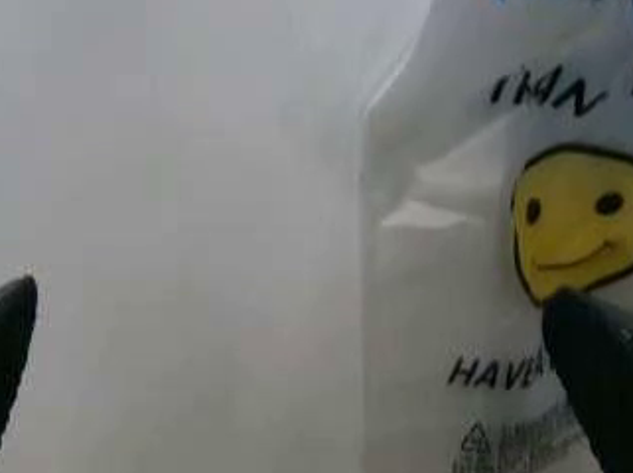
Input: Compute the depth of the spot at pixel [314, 430] in camera coordinates.
A: 237 mm B: 866 mm C: 124 mm D: 453 mm
Output: D
Input: Q: distance between the bag located at [594, 237] and the spot at pixel [298, 123]?
A: 388 mm B: 220 mm C: 683 mm
Output: B
Input: how far away is the spot at pixel [162, 294] from the camera in this shot
A: 264 mm B: 992 mm C: 638 mm D: 411 mm
Output: D
